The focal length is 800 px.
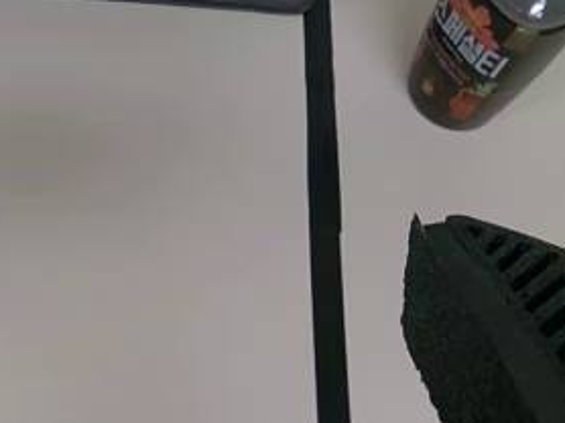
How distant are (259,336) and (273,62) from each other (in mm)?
182

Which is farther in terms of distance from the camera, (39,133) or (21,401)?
(39,133)

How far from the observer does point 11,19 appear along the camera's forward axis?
0.50 m

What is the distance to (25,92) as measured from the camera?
480 mm

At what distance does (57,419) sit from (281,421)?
118 mm

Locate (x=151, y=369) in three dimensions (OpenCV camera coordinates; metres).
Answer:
(-0.071, 0.085, 0.428)

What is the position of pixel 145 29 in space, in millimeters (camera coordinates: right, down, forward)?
(-90, -119, 513)

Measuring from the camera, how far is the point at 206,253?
18.09 inches

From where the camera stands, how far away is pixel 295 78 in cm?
51.8

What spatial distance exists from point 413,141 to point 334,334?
138 millimetres

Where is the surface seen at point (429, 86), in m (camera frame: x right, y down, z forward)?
(0.089, -0.077, 0.499)

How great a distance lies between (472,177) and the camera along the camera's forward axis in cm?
51.0

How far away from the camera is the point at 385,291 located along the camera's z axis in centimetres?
46.9

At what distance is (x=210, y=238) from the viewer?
46.4 cm

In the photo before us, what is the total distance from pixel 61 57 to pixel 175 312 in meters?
0.18

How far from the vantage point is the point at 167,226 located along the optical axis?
1.515 feet

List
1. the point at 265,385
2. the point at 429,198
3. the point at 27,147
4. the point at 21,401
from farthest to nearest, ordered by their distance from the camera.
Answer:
the point at 429,198
the point at 27,147
the point at 265,385
the point at 21,401

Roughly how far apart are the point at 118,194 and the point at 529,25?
241 mm

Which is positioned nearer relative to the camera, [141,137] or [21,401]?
[21,401]

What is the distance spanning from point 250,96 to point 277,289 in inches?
5.02

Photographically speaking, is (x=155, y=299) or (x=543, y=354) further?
(x=155, y=299)

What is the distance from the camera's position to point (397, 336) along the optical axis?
1.509 ft

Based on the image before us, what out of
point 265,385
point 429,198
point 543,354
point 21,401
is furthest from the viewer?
point 429,198
